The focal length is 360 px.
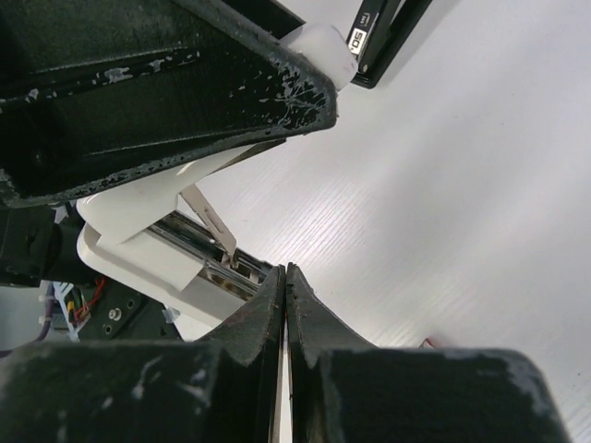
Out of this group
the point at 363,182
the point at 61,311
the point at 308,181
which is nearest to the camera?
the point at 363,182

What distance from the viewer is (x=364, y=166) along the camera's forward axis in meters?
0.310

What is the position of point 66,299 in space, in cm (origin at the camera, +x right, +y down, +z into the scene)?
(-28.6, 9.4, 44.8)

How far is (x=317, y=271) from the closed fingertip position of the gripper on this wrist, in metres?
0.159

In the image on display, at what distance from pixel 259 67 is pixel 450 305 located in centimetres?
22.5

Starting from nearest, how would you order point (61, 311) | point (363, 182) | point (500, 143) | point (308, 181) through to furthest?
point (500, 143) → point (363, 182) → point (308, 181) → point (61, 311)

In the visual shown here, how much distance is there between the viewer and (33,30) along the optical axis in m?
0.074

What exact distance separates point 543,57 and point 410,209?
14.7 cm

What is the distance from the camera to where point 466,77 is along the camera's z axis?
0.288m

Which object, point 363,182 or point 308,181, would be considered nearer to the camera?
point 363,182

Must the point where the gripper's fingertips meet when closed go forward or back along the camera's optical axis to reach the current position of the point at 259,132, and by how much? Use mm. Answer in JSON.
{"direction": "back", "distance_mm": 56}

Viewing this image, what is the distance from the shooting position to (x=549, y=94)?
0.256 meters

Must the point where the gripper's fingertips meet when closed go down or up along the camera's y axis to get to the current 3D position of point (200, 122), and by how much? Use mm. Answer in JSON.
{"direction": "up", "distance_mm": 46}

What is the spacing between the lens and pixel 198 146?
91mm

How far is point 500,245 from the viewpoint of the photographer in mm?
247

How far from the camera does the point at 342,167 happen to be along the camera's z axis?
0.320 meters

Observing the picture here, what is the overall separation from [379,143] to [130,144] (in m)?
0.250

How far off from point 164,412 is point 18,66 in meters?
0.085

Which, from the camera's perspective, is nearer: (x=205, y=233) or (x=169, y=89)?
(x=169, y=89)

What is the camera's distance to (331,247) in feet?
0.999

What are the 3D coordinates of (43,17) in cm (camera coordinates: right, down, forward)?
(-5.1, -4.2, 7.3)

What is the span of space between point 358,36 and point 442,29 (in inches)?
2.94

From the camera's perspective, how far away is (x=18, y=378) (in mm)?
32

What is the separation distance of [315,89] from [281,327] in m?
0.059

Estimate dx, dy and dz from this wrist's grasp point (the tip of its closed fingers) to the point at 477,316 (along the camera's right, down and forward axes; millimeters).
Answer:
(127, 42, 94)

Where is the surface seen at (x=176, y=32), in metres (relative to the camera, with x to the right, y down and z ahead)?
(-0.025, -0.041, 0.077)
